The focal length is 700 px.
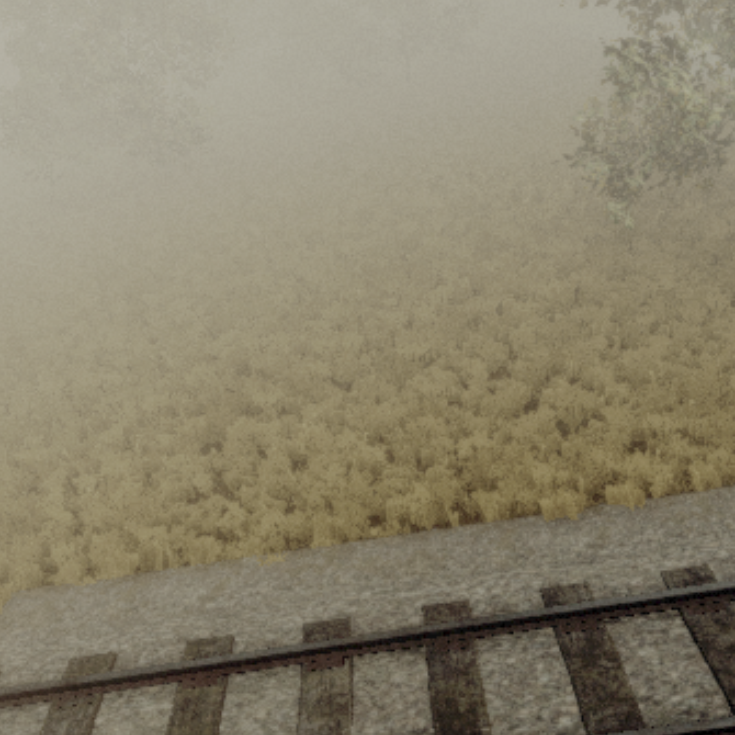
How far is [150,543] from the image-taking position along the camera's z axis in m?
10.5

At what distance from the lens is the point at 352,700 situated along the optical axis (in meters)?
7.05

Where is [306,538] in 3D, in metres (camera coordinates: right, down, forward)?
(-0.89, 2.57, 10.39)

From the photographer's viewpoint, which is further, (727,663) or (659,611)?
(659,611)

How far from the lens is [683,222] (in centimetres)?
1822

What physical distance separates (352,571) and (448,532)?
1431 millimetres

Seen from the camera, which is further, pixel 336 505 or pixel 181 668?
pixel 336 505

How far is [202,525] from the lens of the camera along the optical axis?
1075 centimetres

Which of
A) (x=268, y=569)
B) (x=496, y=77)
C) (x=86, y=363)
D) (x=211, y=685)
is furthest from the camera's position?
(x=496, y=77)

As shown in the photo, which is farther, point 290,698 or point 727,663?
point 290,698

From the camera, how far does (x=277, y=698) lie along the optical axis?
727 centimetres

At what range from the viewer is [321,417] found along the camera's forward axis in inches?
514

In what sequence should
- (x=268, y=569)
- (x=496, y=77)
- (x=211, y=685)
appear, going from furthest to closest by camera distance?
1. (x=496, y=77)
2. (x=268, y=569)
3. (x=211, y=685)

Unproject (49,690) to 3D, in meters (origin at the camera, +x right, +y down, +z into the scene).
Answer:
(-3.47, 3.55, 7.69)

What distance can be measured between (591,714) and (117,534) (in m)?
7.20

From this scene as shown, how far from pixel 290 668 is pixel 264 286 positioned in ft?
41.2

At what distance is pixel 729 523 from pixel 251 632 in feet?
19.9

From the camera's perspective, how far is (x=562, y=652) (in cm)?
707

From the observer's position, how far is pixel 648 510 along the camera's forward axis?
9.00m

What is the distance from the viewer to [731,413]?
425 inches

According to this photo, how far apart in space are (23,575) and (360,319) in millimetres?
8354

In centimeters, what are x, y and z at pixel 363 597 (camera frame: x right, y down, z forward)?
(-4, 281, 837)
